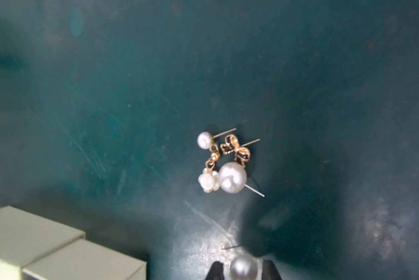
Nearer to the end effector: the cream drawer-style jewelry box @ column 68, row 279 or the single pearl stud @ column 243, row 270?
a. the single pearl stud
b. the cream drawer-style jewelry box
a
